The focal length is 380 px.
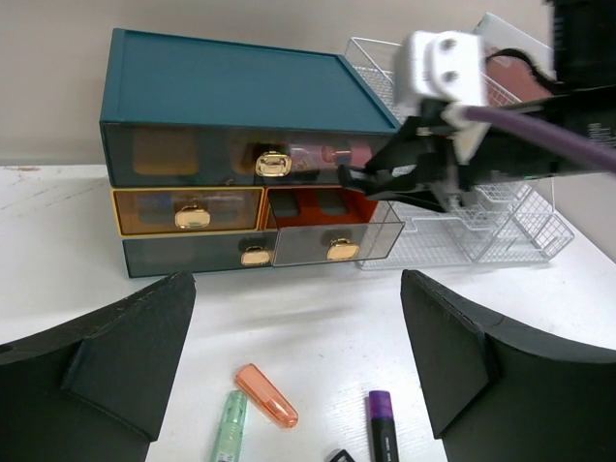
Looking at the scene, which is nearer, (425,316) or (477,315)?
(477,315)

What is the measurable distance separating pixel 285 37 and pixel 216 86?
0.263m

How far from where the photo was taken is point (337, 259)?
44.7 centimetres

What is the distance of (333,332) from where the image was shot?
0.502m

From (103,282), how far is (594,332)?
0.745 m

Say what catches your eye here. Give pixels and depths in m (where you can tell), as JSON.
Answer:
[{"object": "wire rack", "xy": [501, 227]}, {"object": "purple marker", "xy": [382, 425], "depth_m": 0.411}]

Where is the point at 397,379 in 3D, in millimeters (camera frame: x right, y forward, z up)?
(113, 472, -187)

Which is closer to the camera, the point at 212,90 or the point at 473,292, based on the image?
the point at 212,90

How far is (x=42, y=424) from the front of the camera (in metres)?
0.066

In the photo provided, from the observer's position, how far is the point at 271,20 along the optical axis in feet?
1.986

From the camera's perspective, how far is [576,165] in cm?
24.0

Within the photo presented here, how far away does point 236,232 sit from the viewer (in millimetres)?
477

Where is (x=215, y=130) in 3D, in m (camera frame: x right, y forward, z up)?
(-0.091, 0.376, 0.099)

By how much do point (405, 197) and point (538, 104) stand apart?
116 mm

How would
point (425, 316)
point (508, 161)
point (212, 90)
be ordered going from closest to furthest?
1. point (425, 316)
2. point (508, 161)
3. point (212, 90)

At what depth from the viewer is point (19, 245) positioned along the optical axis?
0.493 m

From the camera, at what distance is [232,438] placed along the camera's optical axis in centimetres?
37.3
